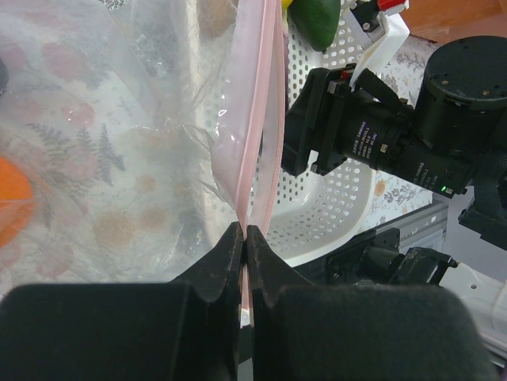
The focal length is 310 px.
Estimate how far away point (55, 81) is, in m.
0.266
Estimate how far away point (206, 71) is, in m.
0.334
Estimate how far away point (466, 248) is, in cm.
69.1
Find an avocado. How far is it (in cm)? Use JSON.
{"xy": [315, 17], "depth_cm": 35.4}
